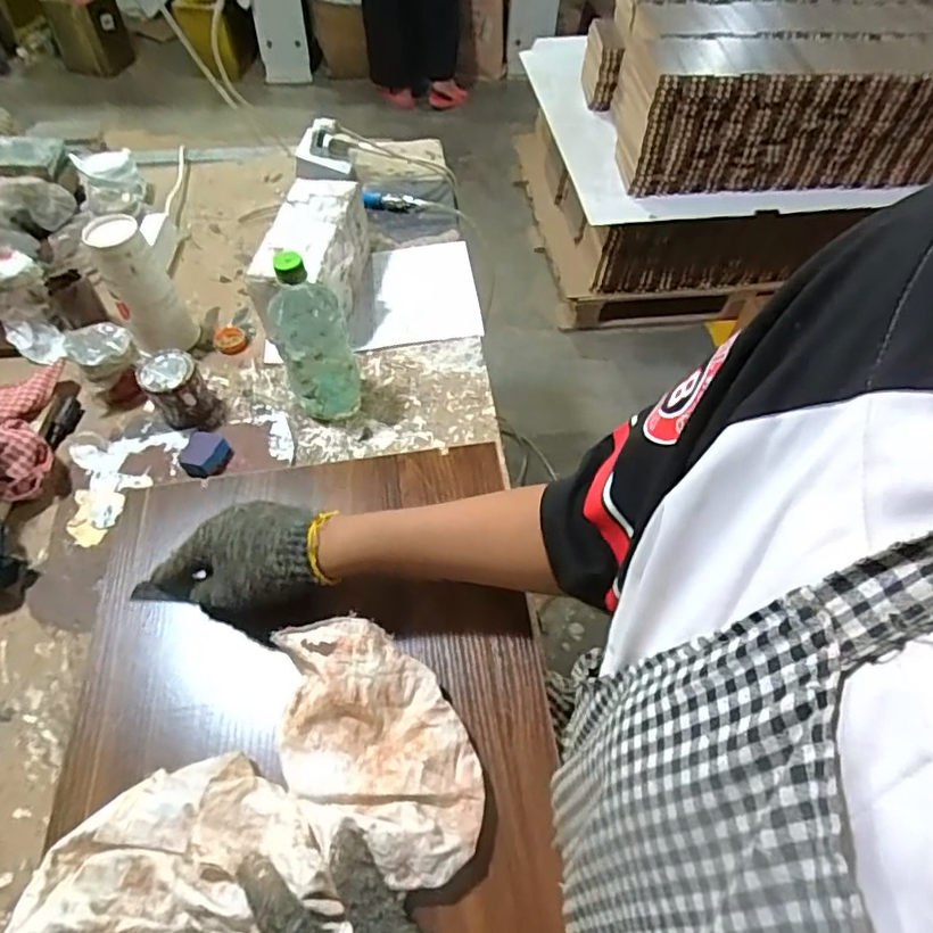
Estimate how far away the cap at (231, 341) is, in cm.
85.8
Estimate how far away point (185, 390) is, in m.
0.731
